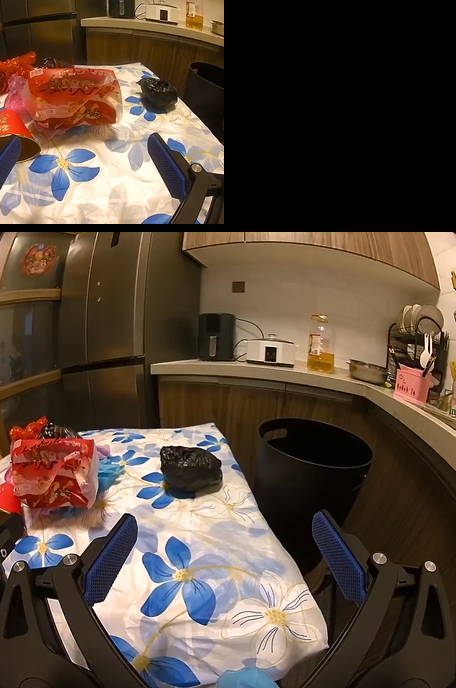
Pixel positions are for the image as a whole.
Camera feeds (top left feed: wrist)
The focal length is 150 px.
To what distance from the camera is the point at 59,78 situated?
20.4 centimetres

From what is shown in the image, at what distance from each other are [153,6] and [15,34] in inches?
43.84

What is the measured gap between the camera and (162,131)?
0.970ft

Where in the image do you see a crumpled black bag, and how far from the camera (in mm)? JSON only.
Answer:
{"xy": [158, 93], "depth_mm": 325}

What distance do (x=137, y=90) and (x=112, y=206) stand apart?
1.054ft

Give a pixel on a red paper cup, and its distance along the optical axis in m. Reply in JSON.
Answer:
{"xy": [9, 130], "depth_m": 0.184}

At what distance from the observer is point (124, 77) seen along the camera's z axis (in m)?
0.53

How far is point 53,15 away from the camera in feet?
2.57

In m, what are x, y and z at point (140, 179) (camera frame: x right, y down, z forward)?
(0.046, 0.103, 0.219)

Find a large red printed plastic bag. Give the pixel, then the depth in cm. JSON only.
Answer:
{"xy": [77, 97], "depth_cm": 21.3}

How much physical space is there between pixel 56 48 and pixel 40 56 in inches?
6.80

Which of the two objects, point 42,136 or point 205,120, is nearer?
point 42,136

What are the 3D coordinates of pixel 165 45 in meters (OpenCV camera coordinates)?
(0.345, -0.393, 0.854)

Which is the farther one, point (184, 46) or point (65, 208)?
point (184, 46)

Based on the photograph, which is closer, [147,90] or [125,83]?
[147,90]

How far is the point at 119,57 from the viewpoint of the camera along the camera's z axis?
0.98m

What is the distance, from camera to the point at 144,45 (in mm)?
894

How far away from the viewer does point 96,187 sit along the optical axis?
203 mm

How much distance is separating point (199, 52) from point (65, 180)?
0.98 metres

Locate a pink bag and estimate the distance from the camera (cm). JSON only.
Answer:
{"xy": [17, 89], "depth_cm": 25.9}

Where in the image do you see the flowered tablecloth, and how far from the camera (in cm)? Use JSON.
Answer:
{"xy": [84, 180], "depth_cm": 20.9}

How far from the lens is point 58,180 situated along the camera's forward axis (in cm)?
20.1
